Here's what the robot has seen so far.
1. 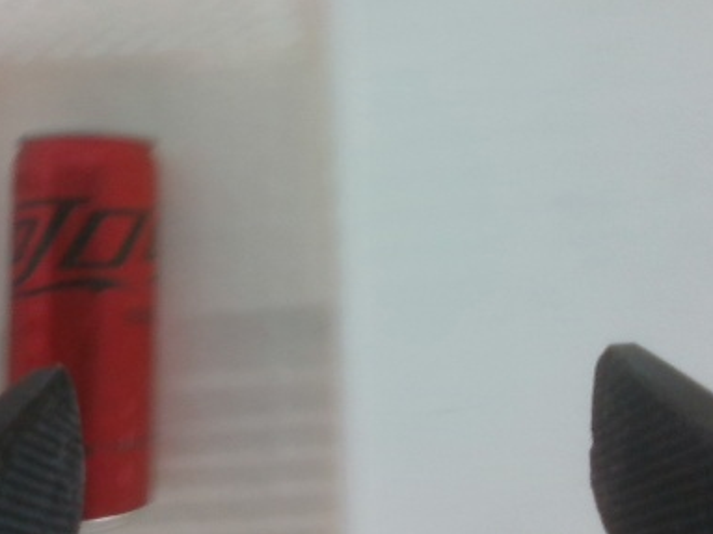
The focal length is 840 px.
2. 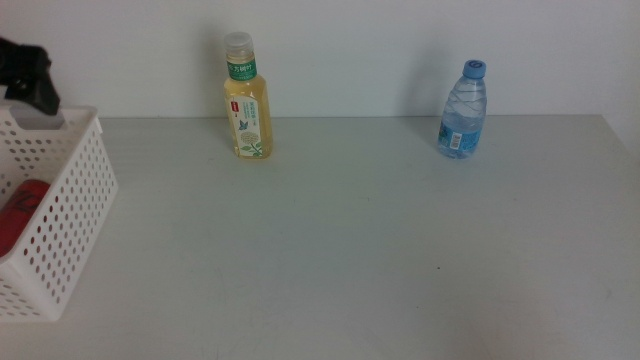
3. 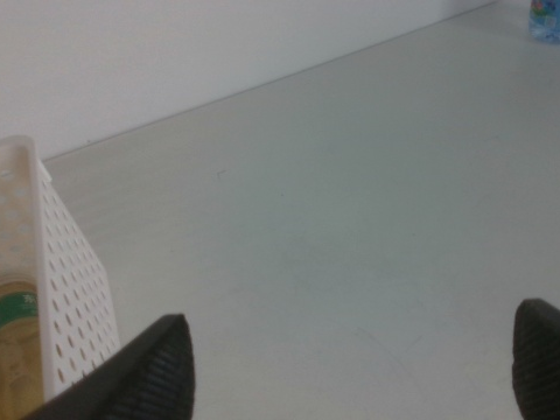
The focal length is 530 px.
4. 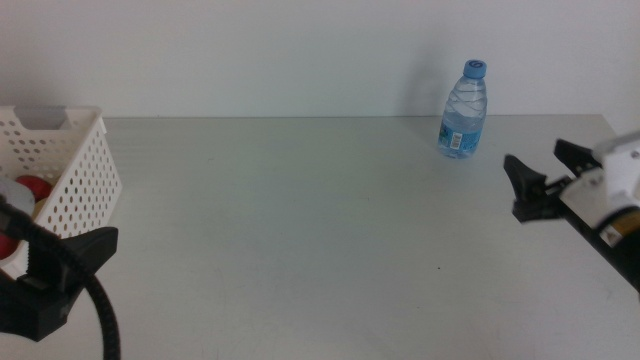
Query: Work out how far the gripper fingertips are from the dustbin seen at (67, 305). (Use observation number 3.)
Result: 27.8 cm
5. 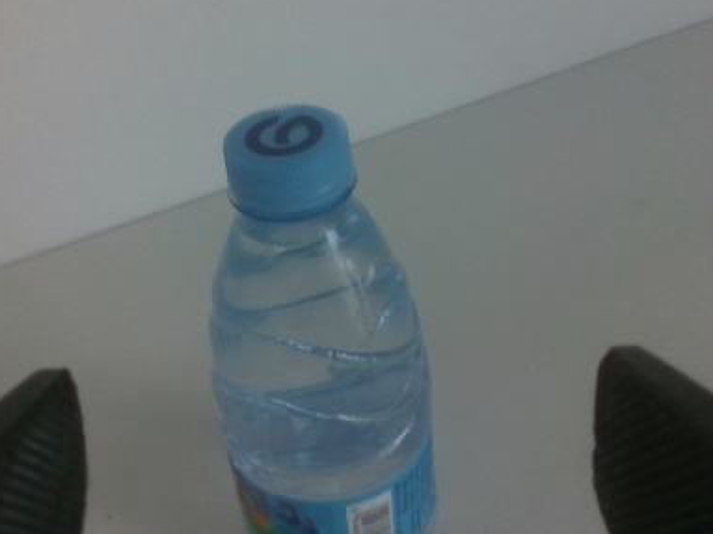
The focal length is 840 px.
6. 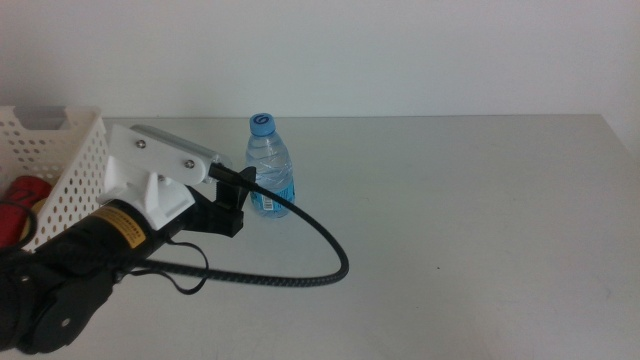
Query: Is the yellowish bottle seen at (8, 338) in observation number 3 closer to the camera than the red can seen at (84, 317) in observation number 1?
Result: no
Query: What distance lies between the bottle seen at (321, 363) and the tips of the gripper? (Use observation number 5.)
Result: 10.6 cm
